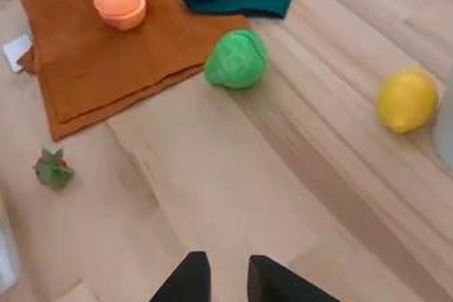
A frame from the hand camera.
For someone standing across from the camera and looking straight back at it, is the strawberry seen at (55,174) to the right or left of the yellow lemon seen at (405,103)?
right

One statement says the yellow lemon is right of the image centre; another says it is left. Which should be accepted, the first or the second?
the first

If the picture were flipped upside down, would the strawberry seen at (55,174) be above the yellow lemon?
yes

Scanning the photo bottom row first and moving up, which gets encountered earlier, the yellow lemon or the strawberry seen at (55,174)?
the strawberry

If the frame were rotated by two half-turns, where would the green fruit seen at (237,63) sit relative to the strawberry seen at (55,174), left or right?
right

